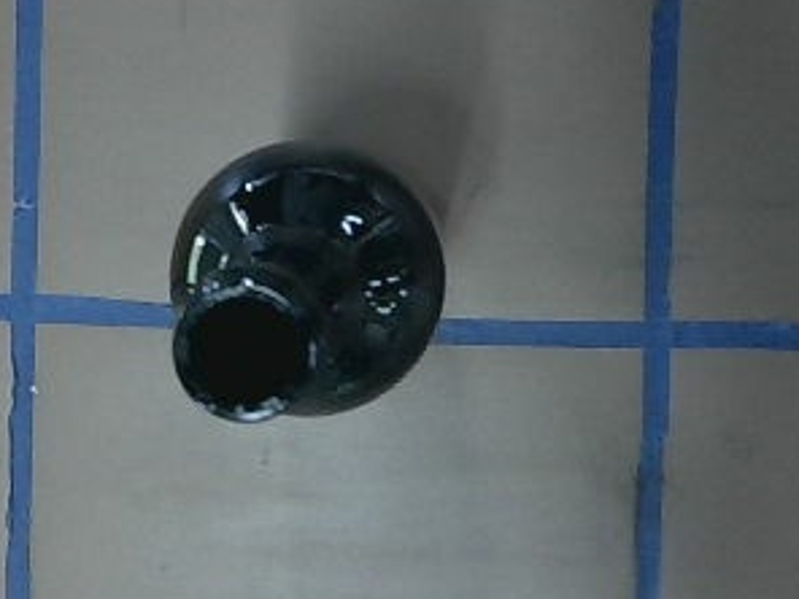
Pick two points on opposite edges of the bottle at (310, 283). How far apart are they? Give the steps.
True size: about 7.0 cm
Endpoints: (171, 283), (444, 283)
Size in pixels = 444 - 171 = 273 px
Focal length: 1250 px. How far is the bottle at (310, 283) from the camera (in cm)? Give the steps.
Distance = focal length * true size / size in pixels = 1250 * 7.0 / 273 = 32.1 cm
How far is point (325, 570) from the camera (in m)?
0.479
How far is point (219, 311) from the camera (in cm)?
23.0
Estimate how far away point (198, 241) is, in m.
0.318
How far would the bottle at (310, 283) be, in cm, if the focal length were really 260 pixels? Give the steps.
Distance = focal length * true size / size in pixels = 260 * 7.0 / 273 = 6.7 cm
